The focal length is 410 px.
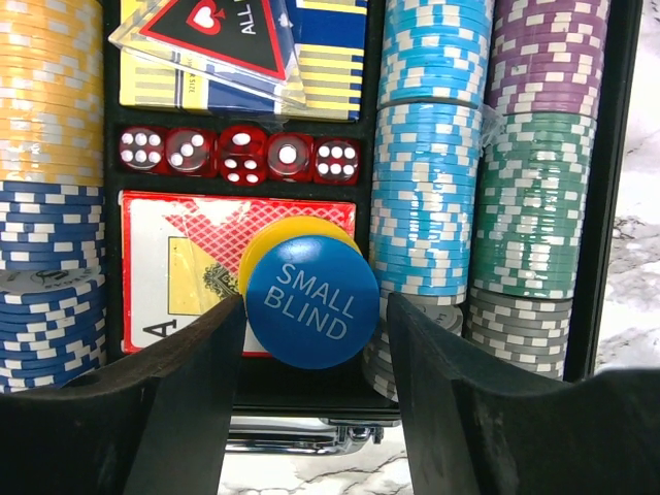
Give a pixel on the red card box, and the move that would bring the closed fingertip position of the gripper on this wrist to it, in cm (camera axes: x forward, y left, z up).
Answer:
(175, 248), offset (1.0, 5.6, 2.0)

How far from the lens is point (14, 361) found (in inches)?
5.57

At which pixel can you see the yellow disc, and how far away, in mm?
(299, 227), 154 mm

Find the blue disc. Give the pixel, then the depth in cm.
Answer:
(309, 270), 13.7 cm

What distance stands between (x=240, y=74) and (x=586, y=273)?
6.13 inches

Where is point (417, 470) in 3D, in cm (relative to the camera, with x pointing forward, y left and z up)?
(10.0, -2.1, -5.5)

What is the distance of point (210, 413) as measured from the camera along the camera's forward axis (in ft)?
0.343

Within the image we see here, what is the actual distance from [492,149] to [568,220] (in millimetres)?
38

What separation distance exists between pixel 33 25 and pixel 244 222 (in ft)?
0.305

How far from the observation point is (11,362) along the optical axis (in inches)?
5.57

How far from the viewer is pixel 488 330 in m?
0.159

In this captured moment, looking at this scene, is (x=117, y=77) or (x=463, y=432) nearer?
(x=463, y=432)

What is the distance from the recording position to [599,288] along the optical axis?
0.163m

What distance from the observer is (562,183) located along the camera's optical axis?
0.475 ft

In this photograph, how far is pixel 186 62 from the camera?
0.478 feet

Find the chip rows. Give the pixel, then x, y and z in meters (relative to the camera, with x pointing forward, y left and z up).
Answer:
[428,155], at (0.141, -0.033, 0.033)

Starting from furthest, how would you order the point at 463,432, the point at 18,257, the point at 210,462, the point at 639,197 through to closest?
the point at 639,197 → the point at 18,257 → the point at 210,462 → the point at 463,432

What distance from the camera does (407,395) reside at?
0.110 m

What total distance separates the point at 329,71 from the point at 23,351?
151 millimetres

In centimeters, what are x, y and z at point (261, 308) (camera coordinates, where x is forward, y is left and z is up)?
(13.9, 2.4, -2.0)

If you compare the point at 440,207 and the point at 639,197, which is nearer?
the point at 440,207
